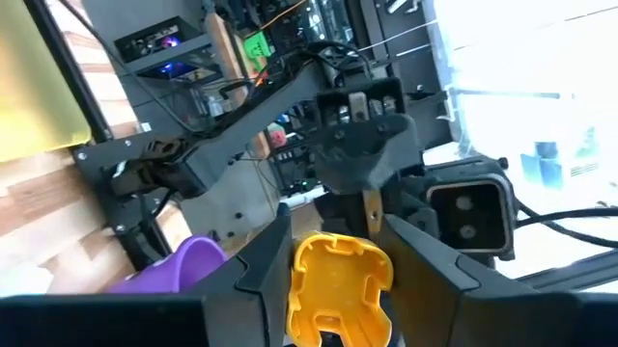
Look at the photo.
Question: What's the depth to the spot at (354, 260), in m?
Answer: 0.094 m

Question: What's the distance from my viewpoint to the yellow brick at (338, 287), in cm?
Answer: 9.4 cm

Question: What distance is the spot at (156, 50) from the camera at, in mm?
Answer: 2201 mm

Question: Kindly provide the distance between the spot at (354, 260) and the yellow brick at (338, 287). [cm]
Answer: 1.0 cm

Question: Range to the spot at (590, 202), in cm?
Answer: 237.9 cm

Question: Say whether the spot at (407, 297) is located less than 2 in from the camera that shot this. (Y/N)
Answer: N

